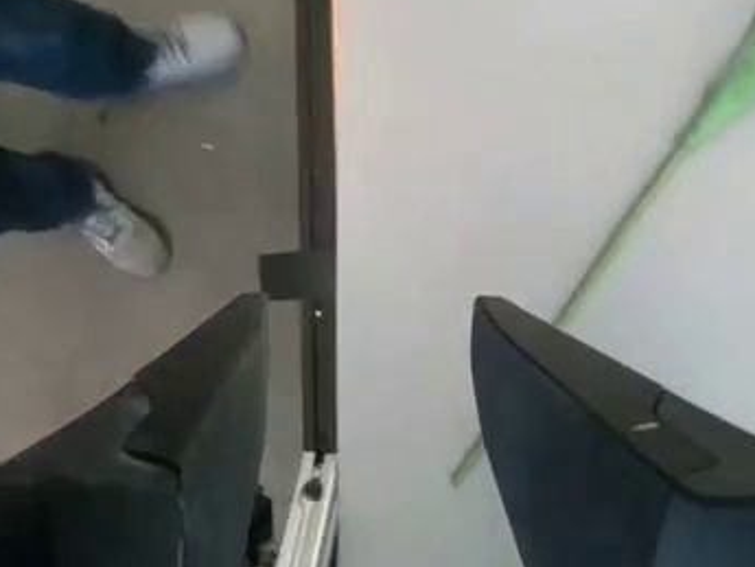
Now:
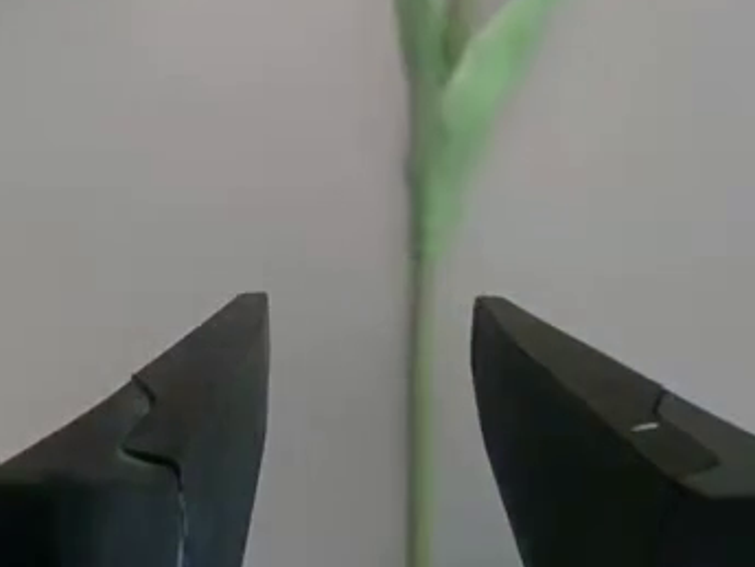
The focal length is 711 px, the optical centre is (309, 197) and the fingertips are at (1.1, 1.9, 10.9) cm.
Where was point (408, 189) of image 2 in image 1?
[700, 98]
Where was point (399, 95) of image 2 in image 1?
[737, 30]
